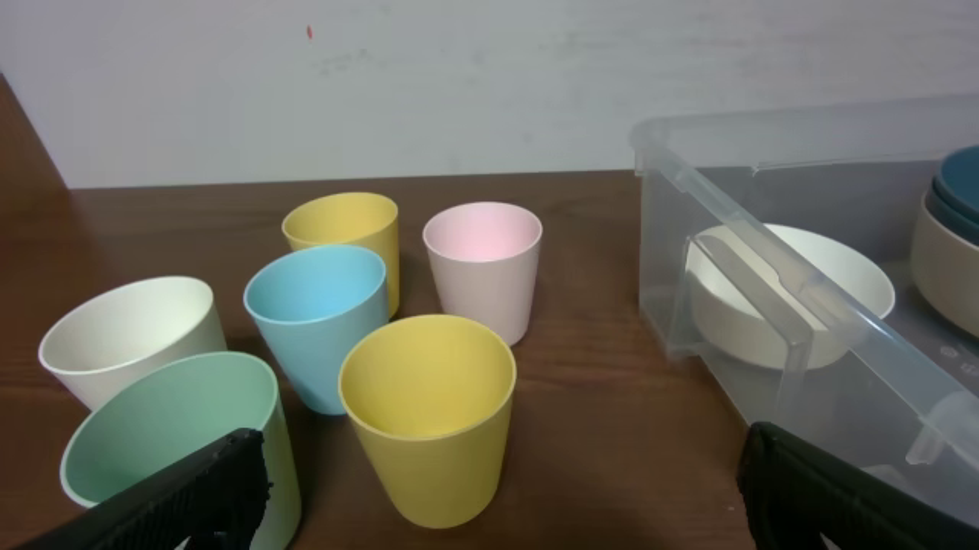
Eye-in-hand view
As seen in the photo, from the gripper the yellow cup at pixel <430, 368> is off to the left.
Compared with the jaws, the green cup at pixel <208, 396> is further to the left in the image.
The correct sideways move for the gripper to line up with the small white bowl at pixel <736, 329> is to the right.
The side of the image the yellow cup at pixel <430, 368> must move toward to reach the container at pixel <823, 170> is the right.
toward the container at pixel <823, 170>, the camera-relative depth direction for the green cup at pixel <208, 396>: farther
